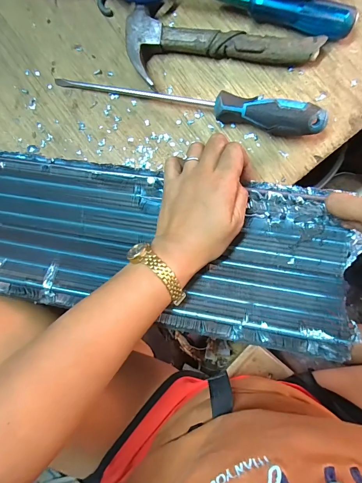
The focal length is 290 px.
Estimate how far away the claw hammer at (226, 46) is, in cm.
30.8
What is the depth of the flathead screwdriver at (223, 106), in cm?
31.1
